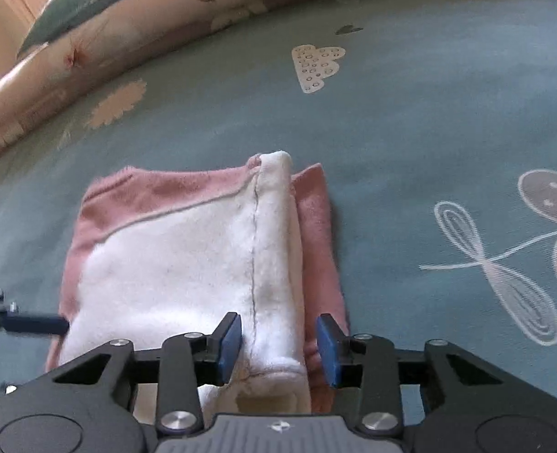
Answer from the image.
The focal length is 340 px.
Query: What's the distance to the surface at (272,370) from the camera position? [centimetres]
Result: roughly 12.3 cm
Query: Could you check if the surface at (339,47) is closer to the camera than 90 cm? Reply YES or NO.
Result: YES
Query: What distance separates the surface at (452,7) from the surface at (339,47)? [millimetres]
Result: roughly 224 mm
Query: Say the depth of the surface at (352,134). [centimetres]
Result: roughly 29.6 cm
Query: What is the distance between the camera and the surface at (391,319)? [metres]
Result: roughly 0.193 m
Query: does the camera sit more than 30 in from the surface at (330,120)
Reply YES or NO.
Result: NO
